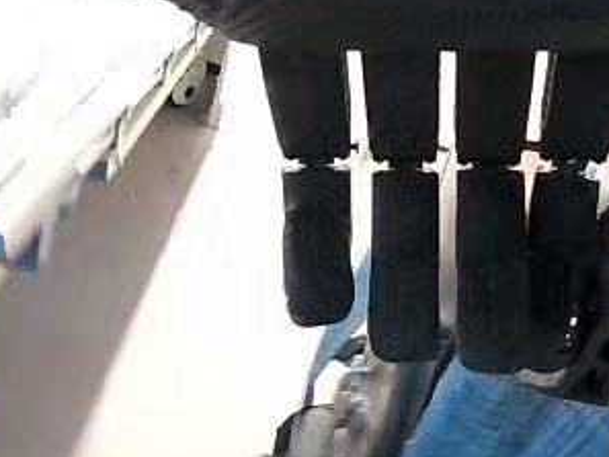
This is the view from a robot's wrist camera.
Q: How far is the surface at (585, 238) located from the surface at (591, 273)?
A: 0.7 cm
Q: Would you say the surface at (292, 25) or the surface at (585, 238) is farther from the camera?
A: the surface at (585, 238)
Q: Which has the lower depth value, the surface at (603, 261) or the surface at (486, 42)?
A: the surface at (486, 42)
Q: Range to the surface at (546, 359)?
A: 10.8 cm
